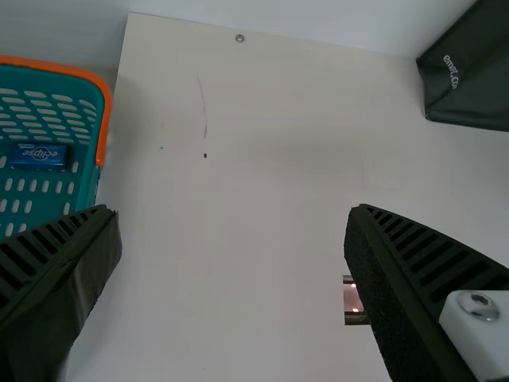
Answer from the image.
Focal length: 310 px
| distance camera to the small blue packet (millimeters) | 492 |
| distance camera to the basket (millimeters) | 370 |
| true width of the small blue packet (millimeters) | 42 |
